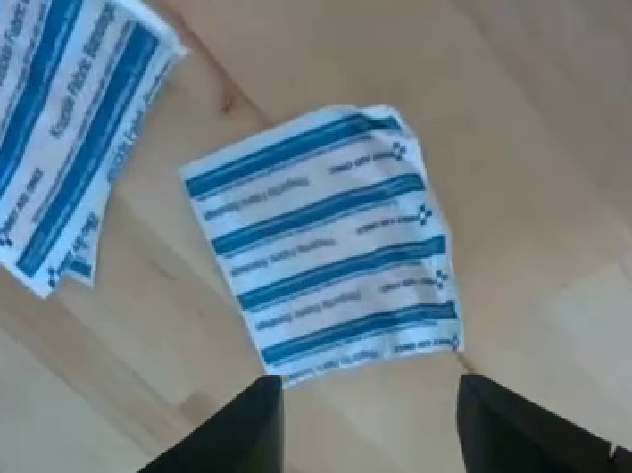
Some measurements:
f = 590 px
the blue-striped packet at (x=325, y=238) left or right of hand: Left.
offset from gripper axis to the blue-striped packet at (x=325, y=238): Left: 11 millimeters; up: 22 millimeters.
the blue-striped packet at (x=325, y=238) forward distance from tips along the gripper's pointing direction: 44 millimeters.
